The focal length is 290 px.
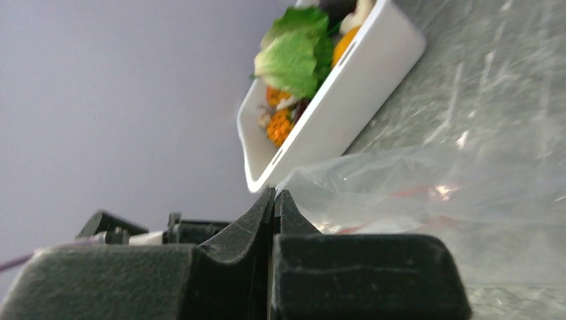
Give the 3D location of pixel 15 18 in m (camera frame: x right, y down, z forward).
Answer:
(-0.522, -0.269, 0.551)

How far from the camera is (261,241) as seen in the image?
3.19 inches

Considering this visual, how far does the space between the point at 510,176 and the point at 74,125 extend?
77.8 centimetres

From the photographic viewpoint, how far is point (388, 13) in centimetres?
41.1

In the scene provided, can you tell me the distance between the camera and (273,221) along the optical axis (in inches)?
3.99

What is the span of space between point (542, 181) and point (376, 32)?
27.7cm

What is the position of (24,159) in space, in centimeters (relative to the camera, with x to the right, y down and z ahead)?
(-54.0, 0.1, 58.6)

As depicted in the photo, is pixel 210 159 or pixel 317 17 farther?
pixel 210 159

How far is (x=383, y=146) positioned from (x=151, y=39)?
0.568 m

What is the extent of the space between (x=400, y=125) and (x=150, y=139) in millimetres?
558

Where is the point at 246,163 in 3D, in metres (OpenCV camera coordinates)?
(-0.090, 0.011, 0.629)

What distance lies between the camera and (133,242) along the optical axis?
29.7cm

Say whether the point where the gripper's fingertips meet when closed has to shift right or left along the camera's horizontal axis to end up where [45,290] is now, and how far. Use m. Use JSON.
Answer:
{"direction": "left", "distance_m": 0.021}

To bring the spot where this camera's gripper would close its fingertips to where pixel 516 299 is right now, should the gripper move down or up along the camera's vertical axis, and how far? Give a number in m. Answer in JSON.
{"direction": "down", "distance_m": 0.128}

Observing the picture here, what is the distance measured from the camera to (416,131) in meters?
0.462

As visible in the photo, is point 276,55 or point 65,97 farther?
point 65,97

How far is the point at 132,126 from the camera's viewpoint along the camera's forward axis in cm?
67.0

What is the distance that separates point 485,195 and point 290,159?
0.978ft

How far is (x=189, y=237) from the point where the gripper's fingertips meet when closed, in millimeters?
183

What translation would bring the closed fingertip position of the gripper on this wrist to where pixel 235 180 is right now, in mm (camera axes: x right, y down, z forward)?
(-140, 42, 660)

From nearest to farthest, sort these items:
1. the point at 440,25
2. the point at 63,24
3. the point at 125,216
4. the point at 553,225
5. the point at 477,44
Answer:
1. the point at 553,225
2. the point at 477,44
3. the point at 440,25
4. the point at 63,24
5. the point at 125,216

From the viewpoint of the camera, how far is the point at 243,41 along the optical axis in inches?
30.10

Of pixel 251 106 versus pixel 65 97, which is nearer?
pixel 65 97

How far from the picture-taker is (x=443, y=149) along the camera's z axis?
413 mm

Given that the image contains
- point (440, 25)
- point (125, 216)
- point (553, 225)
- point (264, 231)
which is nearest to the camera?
point (264, 231)

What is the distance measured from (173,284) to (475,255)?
0.401 metres

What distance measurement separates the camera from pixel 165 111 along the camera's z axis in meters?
0.699
